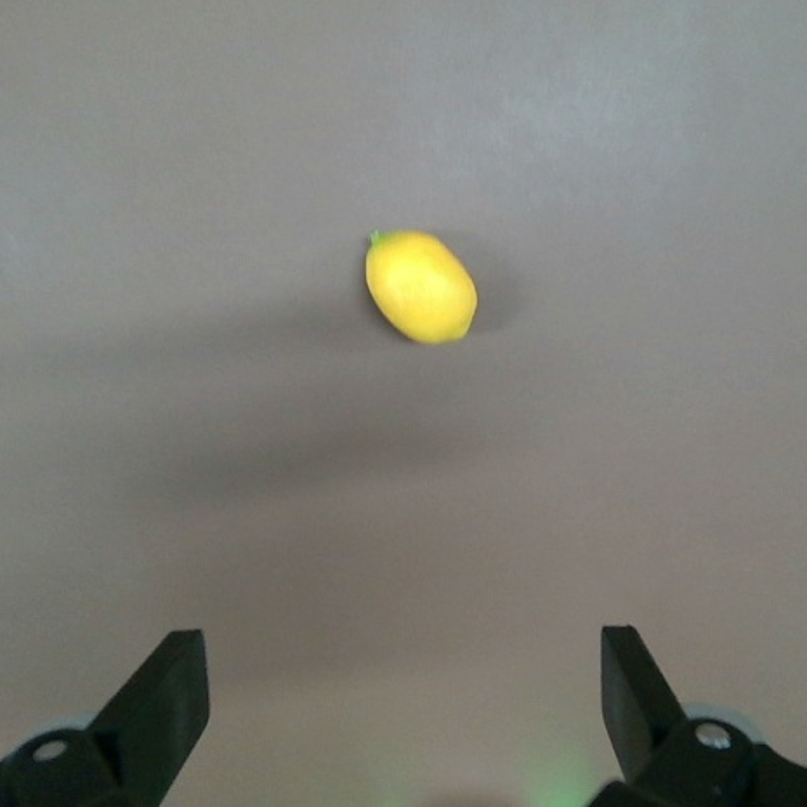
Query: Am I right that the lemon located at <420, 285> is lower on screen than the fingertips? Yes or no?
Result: no
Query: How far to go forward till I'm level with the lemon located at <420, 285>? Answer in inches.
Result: ~12.0 in
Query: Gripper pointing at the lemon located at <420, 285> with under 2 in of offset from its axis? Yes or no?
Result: no
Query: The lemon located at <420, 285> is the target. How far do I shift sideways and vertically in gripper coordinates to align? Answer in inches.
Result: left: 0.2 in, up: 3.9 in
